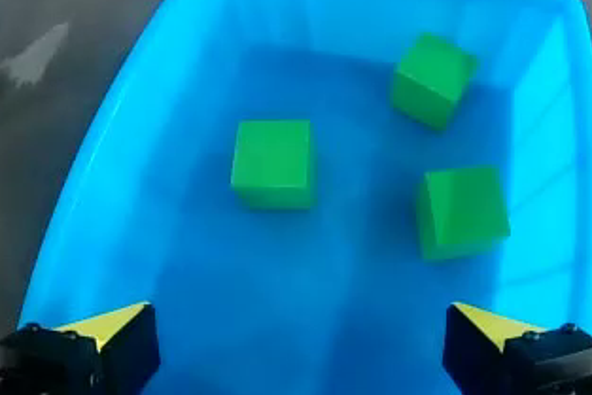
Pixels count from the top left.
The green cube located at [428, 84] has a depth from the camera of sixteen centimetres.
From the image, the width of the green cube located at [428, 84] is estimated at three centimetres.
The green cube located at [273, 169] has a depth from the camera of fifteen centimetres.
